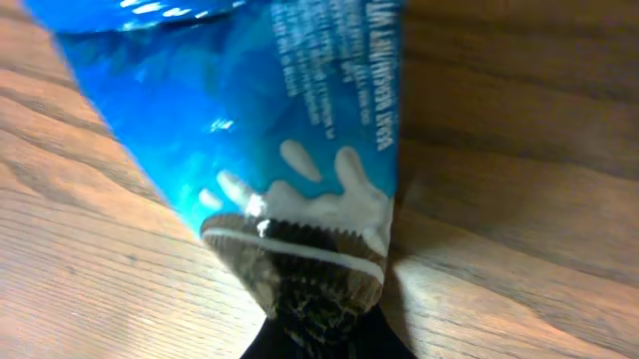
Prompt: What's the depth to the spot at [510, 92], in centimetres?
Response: 6.7 cm

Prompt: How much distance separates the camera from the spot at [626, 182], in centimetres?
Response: 6.9 cm

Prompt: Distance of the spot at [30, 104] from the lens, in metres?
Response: 0.102 m

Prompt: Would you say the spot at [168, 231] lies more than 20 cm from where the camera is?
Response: no

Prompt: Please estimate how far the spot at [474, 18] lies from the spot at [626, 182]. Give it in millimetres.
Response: 48 mm

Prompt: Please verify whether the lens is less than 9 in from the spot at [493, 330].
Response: yes

